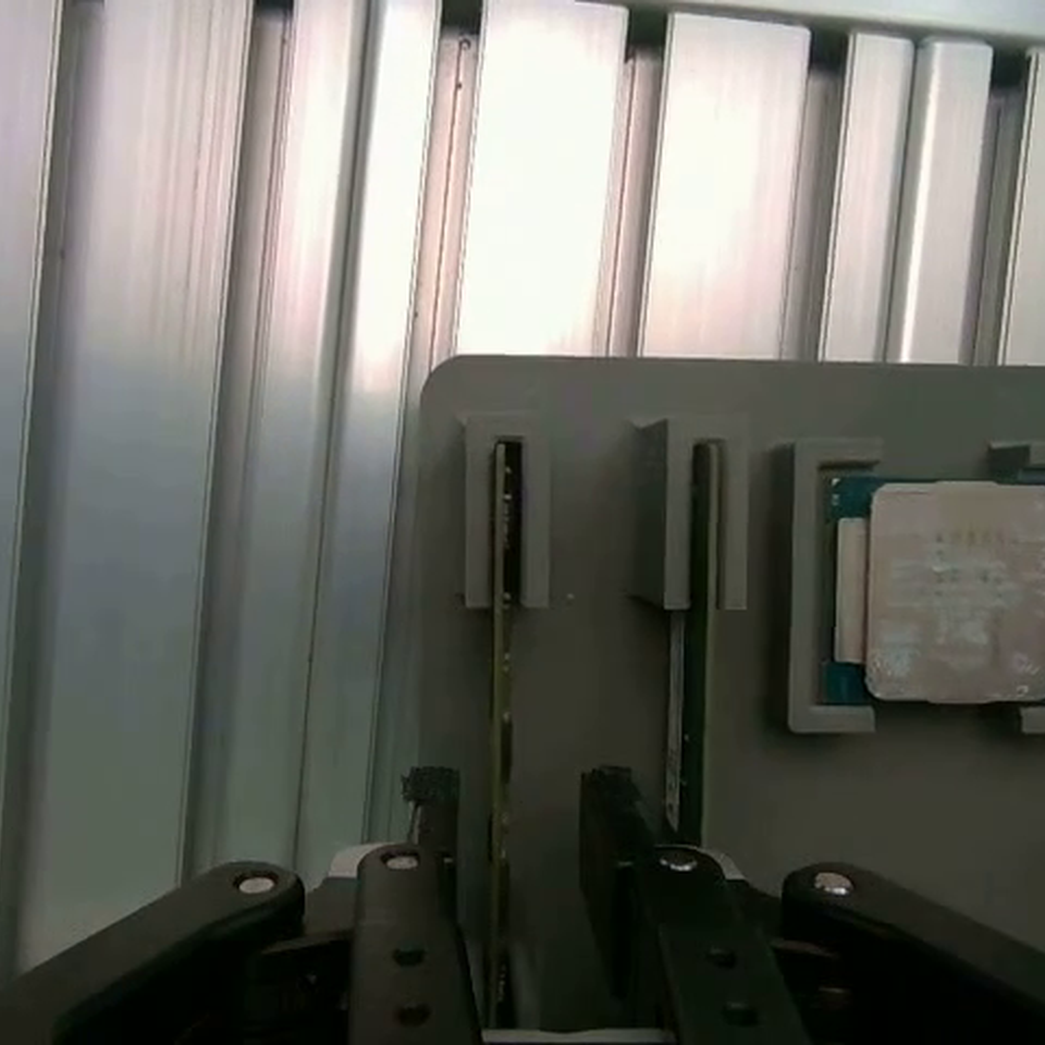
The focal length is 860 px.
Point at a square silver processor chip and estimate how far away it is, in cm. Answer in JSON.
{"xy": [965, 556], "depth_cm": 16.5}
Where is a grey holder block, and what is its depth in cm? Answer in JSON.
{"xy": [486, 429], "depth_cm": 15.6}
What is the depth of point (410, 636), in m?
0.184
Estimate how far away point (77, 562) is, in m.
0.183
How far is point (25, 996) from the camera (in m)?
0.079
